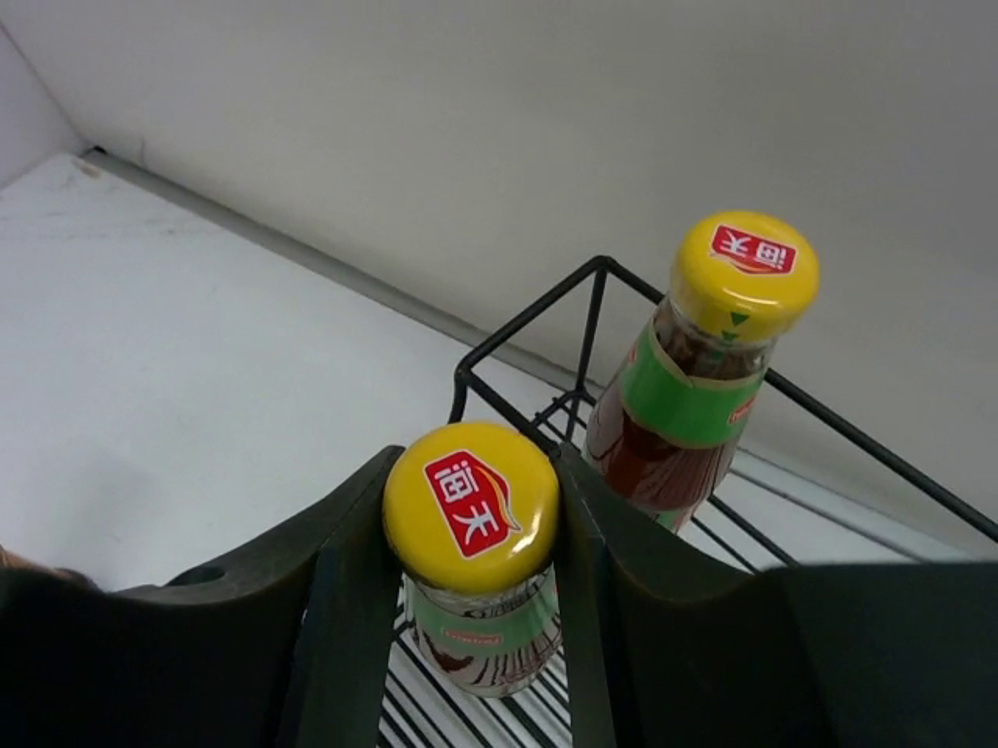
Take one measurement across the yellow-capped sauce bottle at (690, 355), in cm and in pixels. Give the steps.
Real size: about 3.5 cm
Opposite edges: (642, 330), (757, 391)
Size in the image = sqrt((757 - 642)^2 + (391 - 330)^2) = 130 px
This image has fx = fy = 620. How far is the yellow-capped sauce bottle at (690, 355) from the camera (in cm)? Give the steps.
Depth = focal length * real size / size in the image = 620 * 3.5 / 130 = 16.7 cm
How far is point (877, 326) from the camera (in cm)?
34.6
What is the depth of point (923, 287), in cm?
31.5
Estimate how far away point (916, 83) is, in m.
0.250
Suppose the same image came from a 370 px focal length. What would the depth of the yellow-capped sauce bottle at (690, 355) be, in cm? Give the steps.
Depth = focal length * real size / size in the image = 370 * 3.5 / 130 = 10.0 cm
